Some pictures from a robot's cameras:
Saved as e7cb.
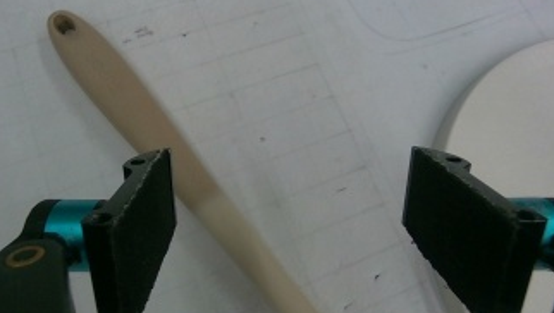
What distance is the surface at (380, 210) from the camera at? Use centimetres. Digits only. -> 17.7
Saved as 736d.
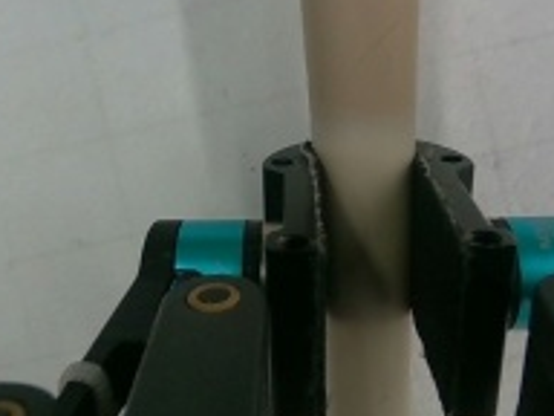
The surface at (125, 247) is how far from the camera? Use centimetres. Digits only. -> 11.8
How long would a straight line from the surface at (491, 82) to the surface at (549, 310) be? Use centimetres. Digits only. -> 5.9
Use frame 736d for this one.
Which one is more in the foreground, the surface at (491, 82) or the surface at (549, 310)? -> surface at (549, 310)
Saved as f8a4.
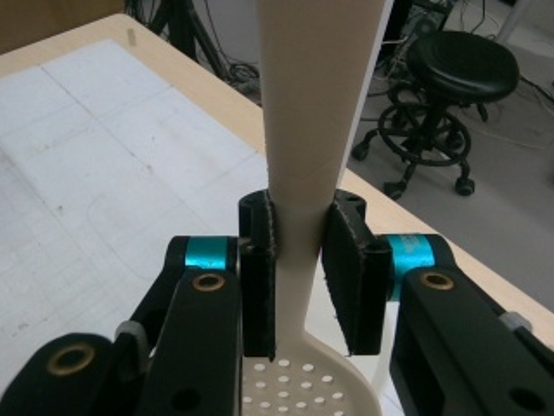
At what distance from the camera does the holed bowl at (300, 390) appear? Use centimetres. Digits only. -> 15.6
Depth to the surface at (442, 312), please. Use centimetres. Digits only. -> 6.2
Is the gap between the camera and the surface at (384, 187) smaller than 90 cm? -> No
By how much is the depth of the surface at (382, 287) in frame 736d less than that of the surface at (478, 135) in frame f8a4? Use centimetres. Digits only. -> 143.5
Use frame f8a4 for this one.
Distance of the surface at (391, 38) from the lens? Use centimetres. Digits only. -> 160.2
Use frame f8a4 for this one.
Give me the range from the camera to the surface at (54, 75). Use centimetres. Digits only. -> 58.7
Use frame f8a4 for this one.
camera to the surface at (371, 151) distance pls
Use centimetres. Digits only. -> 149.1
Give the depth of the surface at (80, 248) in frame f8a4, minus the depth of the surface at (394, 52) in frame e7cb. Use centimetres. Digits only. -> 21.0
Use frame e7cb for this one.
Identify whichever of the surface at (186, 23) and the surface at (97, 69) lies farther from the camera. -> surface at (186, 23)
